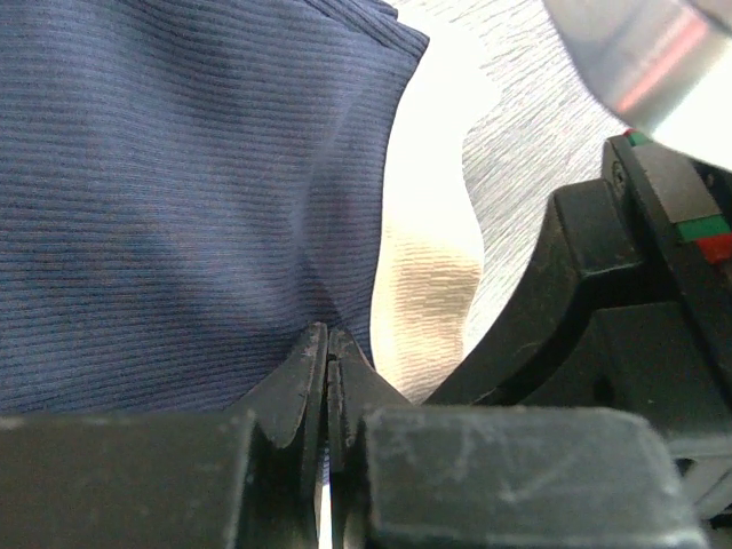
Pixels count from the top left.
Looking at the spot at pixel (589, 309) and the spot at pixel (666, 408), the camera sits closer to the spot at pixel (666, 408).
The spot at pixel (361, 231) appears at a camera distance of 15 centimeters.
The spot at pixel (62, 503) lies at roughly 3 centimeters from the camera.
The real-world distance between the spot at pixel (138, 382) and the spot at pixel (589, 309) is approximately 10 centimeters.
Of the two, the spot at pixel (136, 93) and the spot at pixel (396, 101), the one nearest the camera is the spot at pixel (136, 93).
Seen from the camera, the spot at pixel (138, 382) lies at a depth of 11 centimeters.
